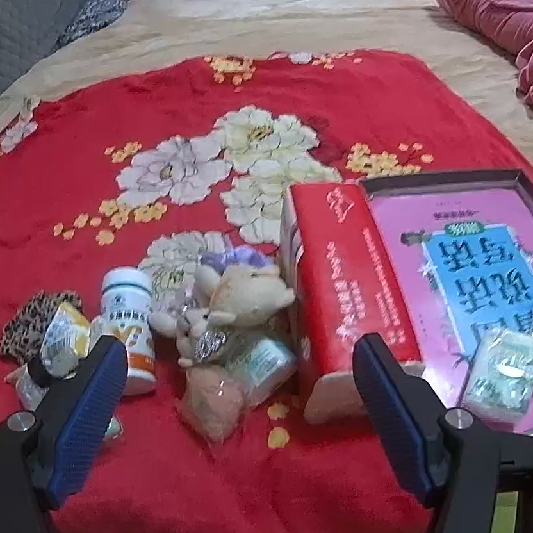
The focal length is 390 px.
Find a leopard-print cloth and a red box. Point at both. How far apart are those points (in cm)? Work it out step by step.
Leopard-print cloth: at (20, 339), depth ≈ 32.5 cm
Red box: at (337, 267), depth ≈ 27.0 cm
Difference in the image plane ≈ 28.9 cm
Depth difference = 32.5 - 27.0 = 5.5 cm
Straight-line distance = sqrt(difference in the image plane^2 + depth difference^2) = sqrt(28.9^2 + 5.5^2) = 29.4 cm
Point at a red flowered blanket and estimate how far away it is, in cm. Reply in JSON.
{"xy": [141, 172], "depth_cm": 53.3}
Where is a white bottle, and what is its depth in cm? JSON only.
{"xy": [127, 293], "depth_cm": 33.2}
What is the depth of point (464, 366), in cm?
27.7
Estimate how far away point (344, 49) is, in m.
0.788
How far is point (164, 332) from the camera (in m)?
0.311
